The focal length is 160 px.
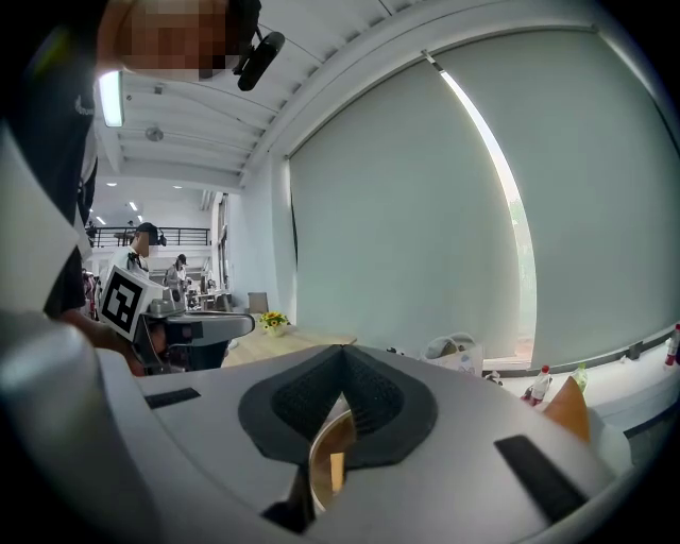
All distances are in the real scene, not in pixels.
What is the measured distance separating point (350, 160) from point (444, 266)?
3.419 ft

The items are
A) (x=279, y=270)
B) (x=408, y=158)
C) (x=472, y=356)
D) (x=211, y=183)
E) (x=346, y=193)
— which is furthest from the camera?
(x=211, y=183)

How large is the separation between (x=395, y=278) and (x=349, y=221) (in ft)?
1.82

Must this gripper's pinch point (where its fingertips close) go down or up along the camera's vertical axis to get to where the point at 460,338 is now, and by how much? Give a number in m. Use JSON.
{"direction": "down", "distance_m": 0.341}

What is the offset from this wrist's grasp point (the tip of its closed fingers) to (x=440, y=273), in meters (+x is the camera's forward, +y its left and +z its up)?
(0.702, -0.556, 0.017)

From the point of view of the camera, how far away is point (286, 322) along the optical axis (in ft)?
3.54

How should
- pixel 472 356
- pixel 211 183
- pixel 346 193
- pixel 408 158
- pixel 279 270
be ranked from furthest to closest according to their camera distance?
pixel 211 183 → pixel 279 270 → pixel 346 193 → pixel 408 158 → pixel 472 356

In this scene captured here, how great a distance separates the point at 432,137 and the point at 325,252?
1151 mm

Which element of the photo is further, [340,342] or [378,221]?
[378,221]

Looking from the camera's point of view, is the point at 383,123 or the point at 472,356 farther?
the point at 383,123

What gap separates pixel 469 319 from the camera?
712mm

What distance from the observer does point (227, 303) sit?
2228 mm

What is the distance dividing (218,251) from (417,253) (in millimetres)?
7547

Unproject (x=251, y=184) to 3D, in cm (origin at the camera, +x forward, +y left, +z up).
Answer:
(208.4, 135.6, 124.9)

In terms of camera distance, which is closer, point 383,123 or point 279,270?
point 383,123

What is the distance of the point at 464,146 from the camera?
2.062ft

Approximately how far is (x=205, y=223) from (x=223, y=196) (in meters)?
1.81

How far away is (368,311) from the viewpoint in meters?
1.14

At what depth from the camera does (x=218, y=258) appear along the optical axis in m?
5.79

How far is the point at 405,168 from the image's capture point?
879 mm

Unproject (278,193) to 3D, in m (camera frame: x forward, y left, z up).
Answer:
(1.659, 0.704, 0.828)

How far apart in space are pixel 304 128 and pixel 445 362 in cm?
226.5

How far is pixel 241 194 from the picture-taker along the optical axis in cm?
243.0

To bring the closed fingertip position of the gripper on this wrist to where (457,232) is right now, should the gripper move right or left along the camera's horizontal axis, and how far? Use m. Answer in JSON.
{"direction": "right", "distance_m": 0.622}

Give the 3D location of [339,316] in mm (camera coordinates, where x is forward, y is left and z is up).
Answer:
(1327, 15, -416)

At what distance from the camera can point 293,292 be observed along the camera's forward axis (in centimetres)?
164.7

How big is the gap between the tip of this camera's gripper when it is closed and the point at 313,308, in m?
1.50
